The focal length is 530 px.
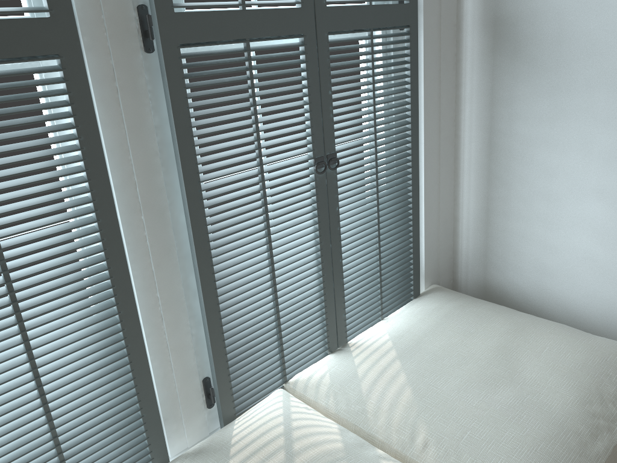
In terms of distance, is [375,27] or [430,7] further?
[430,7]

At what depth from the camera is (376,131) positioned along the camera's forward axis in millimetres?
1558

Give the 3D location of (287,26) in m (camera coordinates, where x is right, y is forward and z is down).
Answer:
(-0.05, 1.25, -0.48)

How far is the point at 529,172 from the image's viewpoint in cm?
173

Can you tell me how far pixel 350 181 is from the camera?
153 cm

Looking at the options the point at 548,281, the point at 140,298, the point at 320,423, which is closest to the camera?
the point at 140,298

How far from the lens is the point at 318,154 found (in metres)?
1.41

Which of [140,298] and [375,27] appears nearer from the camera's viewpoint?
[140,298]

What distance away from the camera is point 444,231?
1.97 meters

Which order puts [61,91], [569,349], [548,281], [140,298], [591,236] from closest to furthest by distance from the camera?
[61,91], [140,298], [569,349], [591,236], [548,281]

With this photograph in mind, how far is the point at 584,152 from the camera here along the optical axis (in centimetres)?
159

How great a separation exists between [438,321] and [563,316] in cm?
47

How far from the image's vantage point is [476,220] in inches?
75.9

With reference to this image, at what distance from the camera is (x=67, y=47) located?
93 centimetres

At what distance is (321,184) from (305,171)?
0.06m

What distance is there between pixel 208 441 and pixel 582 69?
1.43 m

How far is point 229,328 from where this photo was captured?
1.32 meters

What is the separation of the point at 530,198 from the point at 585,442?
822 millimetres

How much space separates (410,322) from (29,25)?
50.2 inches

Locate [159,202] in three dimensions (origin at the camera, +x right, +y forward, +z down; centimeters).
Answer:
(-33, 117, -6)

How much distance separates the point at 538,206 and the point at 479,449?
2.89 feet

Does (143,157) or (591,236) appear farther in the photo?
(591,236)

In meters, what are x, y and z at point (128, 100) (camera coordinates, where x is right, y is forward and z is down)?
(-0.36, 1.08, -0.27)
